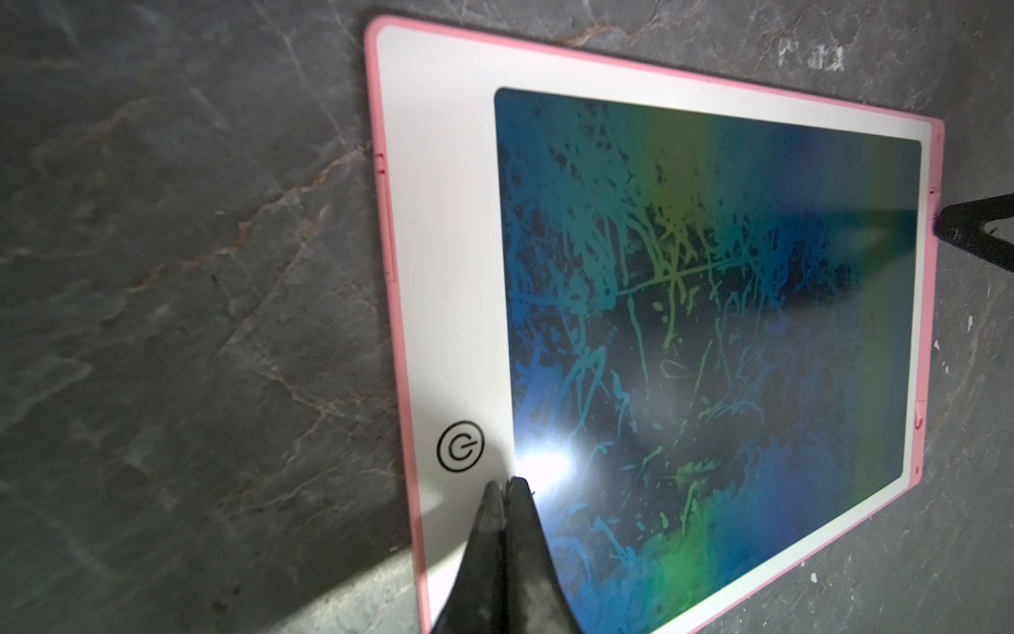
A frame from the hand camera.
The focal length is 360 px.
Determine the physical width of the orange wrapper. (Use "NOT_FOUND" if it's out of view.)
NOT_FOUND
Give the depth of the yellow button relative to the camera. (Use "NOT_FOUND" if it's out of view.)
NOT_FOUND
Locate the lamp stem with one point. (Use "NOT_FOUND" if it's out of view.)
NOT_FOUND
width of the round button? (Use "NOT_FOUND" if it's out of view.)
1.2 centimeters
